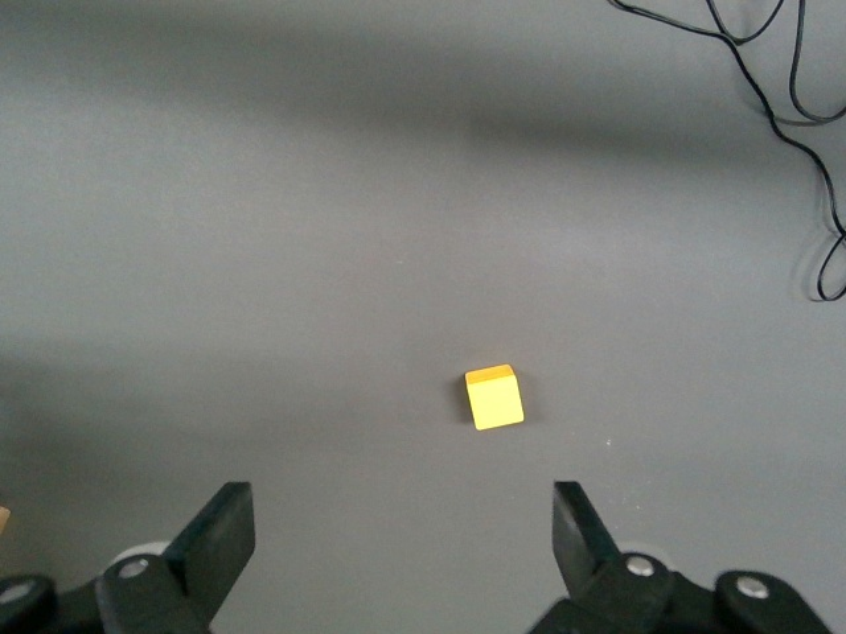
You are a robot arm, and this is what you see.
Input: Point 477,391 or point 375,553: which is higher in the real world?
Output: point 477,391
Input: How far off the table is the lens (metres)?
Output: 0.551 metres
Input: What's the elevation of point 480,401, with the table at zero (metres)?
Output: 0.051 metres
